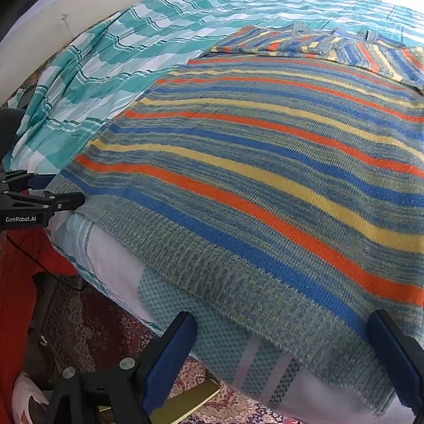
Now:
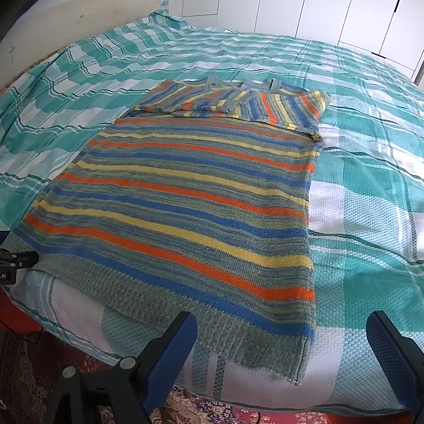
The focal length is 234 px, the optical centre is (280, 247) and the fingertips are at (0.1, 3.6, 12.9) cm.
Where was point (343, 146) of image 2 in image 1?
out of view
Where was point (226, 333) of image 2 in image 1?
[312, 333]
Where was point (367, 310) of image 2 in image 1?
out of view
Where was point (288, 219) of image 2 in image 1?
[407, 179]
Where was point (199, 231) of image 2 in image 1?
[289, 176]
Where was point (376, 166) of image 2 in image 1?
out of view
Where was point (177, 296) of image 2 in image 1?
[250, 268]
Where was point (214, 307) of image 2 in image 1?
[302, 294]
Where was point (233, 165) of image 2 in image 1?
[334, 103]
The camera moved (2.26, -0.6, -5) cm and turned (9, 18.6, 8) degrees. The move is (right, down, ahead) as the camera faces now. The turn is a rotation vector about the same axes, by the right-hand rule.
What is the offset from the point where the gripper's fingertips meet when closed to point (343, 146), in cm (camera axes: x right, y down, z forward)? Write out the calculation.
Same point in image 1: out of view, so can't triangulate
Depth ≈ 30.0 cm
Right of the camera ≈ 8.9 cm
Down from the camera ≈ -14.4 cm
Offset = (right, down, depth) − fingertips = (8.9, -14.4, 30.0) − (0.1, 3.6, 12.9) = (8.8, -18.0, 17.1) cm
Between the fingers? no
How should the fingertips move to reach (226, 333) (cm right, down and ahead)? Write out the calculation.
Same point in image 1: (312, 333)
Lens distortion: too large to triangulate
Depth ≈ 13.5 cm
Right of the camera ≈ -3.4 cm
Down from the camera ≈ 5.3 cm
Offset = (right, down, depth) − fingertips = (-3.4, 5.3, 13.5) − (0.1, 3.6, 12.9) = (-3.5, 1.7, 0.6) cm
Between the fingers? maybe
